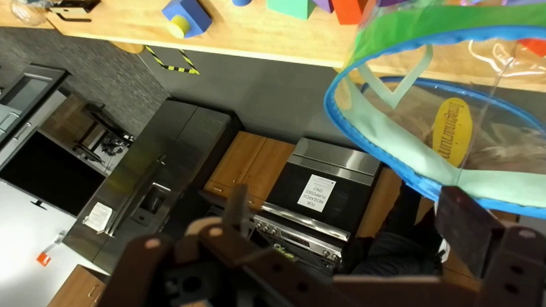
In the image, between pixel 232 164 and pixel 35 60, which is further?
pixel 35 60

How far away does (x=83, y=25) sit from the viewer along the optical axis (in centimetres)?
105.2

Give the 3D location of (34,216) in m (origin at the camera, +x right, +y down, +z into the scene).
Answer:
(-3.296, 0.871, 4.834)

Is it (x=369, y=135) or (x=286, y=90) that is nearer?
(x=369, y=135)

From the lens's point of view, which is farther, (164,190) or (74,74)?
(74,74)

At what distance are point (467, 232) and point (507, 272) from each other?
48mm

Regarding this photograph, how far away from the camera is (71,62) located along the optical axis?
13.283 ft

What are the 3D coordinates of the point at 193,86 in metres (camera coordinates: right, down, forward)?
(-0.700, -0.585, 3.066)

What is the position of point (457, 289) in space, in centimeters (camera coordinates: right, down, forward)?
(4.9, 3.6, 9.0)

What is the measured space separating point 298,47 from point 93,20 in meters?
0.662

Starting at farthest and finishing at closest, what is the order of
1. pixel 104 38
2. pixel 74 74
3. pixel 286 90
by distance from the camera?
pixel 74 74 > pixel 286 90 > pixel 104 38

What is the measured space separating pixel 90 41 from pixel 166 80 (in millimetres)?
842

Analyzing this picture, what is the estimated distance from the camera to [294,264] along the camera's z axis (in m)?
0.090

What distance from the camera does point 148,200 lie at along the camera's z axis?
2861mm

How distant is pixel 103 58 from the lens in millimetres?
3486

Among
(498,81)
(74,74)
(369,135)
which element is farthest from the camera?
(74,74)

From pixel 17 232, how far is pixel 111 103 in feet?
7.130

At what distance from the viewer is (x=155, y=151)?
3.189 metres

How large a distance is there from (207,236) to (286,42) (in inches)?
24.88

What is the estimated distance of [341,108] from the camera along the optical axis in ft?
1.153

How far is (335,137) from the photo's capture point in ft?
8.639

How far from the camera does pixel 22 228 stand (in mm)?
4750

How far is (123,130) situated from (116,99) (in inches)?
43.70
